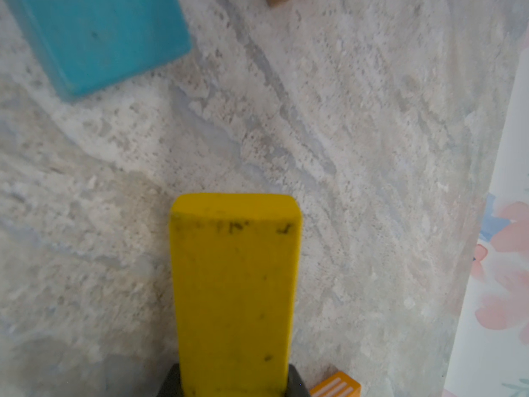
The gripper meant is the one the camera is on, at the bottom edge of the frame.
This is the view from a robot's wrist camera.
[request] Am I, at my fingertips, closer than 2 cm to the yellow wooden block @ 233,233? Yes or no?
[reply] No.
